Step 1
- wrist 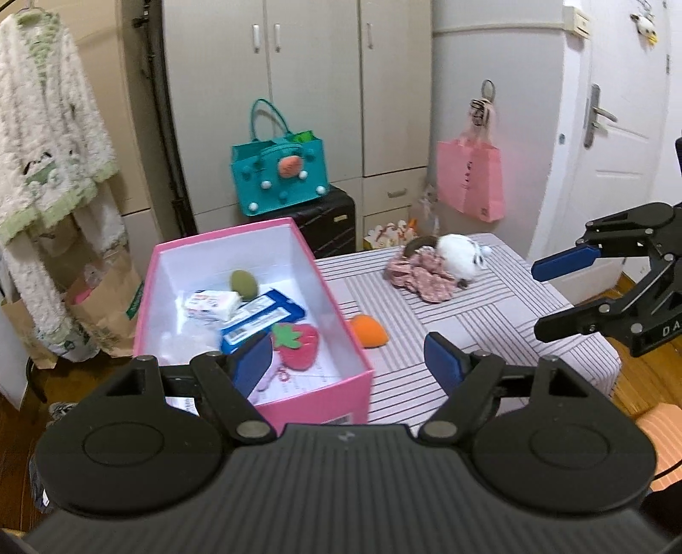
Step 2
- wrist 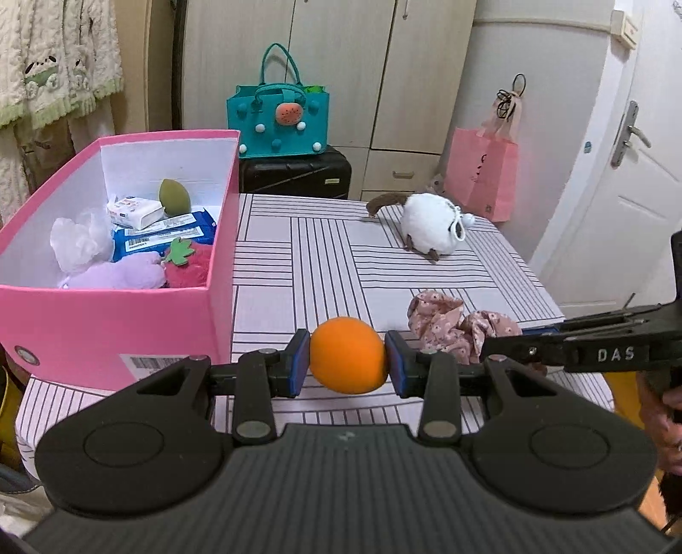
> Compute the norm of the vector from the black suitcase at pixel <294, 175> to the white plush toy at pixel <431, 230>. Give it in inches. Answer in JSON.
{"result_in": 25.7}
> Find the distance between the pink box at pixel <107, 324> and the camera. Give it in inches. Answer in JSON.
{"result_in": 5.5}
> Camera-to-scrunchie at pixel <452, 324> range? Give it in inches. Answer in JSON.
{"result_in": 8.3}
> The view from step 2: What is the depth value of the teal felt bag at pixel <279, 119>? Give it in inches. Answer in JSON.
{"result_in": 31.7}
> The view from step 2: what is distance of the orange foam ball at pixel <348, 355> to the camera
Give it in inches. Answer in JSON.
{"result_in": 5.4}
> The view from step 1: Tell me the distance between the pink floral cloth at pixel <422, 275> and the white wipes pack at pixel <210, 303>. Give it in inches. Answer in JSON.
{"result_in": 12.0}
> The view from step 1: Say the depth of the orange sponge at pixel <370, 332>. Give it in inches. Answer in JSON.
{"result_in": 14.9}
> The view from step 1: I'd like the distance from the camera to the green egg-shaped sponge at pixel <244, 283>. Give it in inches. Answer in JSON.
{"result_in": 17.5}
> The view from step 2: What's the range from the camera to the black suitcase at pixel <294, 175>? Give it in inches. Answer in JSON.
{"result_in": 36.5}
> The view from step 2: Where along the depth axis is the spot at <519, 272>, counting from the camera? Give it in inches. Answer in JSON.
{"result_in": 16.1}
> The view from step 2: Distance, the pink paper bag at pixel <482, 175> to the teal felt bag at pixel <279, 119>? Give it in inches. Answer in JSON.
{"result_in": 26.0}
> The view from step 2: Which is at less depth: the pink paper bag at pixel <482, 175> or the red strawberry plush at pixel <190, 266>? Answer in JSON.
{"result": "red strawberry plush"}
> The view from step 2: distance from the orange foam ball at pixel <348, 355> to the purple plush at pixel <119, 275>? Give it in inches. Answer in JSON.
{"result_in": 8.8}
